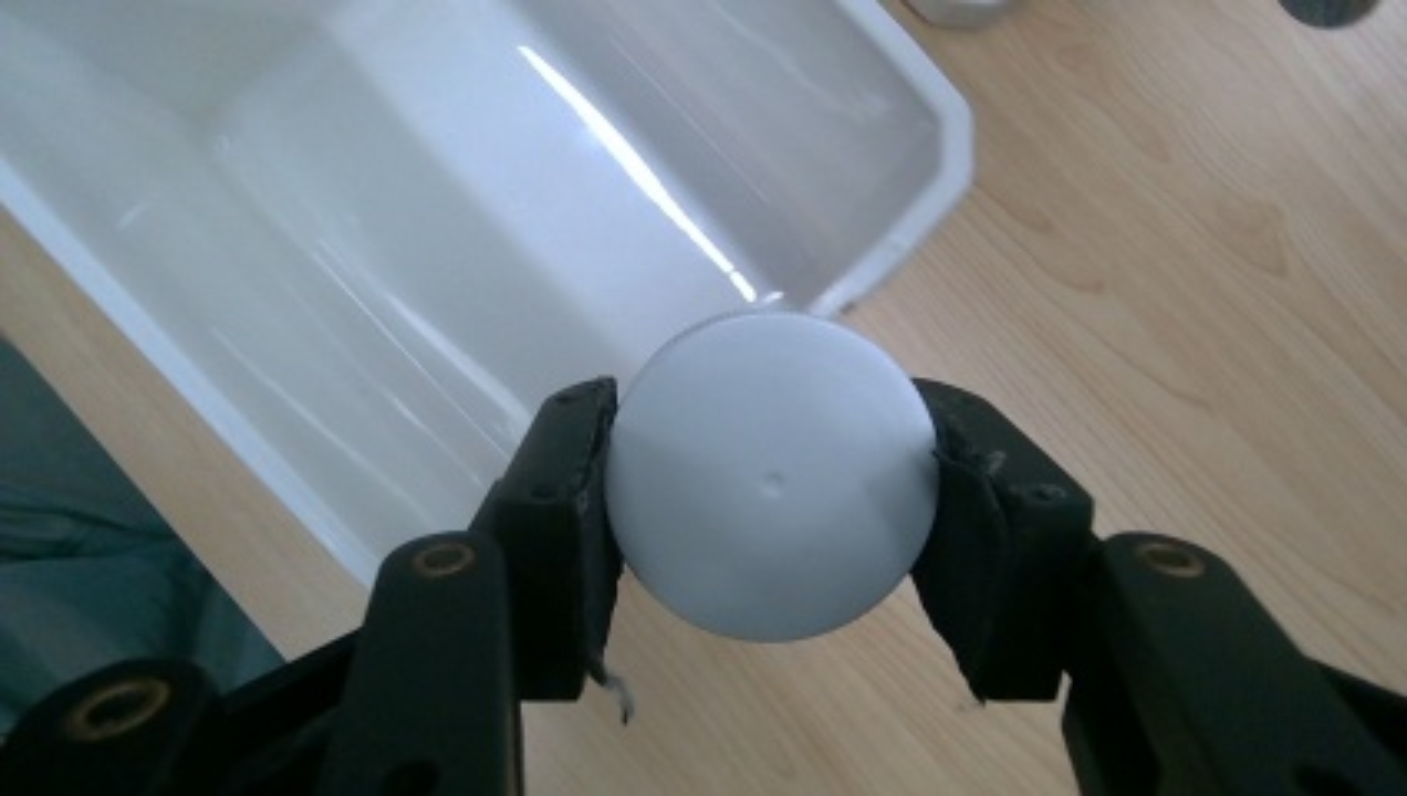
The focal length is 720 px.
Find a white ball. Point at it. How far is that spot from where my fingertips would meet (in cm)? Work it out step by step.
Where the fingertips would meet: pixel (759, 439), depth ≈ 11.2 cm
White ball: pixel (768, 459), depth ≈ 8.5 cm
Forward = object depth − fingertip depth = 8.5 − 11.2 = -2.7 cm
Right of the fingertips ≈ -0.1 cm
Down from the fingertips ≈ 0.1 cm
Distance = √(forward² + right² + down²) = √((-2.7)² + (-0.1)² + 0.1²) = 2.7 cm
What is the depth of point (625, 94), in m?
0.291
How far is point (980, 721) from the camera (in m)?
0.287
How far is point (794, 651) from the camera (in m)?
0.288
